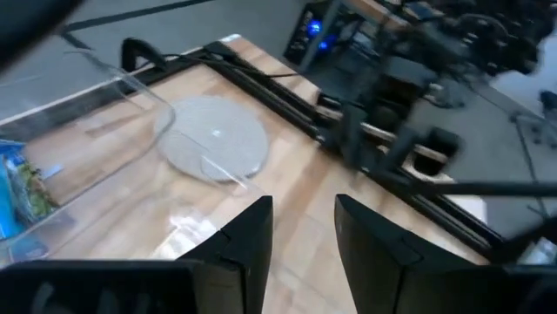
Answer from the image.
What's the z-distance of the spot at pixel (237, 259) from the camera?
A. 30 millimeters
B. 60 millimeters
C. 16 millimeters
B
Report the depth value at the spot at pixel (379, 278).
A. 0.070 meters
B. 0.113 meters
A
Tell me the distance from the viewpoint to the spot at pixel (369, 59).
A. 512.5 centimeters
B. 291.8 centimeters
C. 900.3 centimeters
B
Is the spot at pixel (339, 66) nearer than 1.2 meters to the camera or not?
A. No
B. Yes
A
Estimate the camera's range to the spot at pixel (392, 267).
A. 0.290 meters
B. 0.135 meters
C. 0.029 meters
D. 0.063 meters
D
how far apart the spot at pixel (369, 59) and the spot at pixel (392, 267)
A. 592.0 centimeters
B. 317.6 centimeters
B
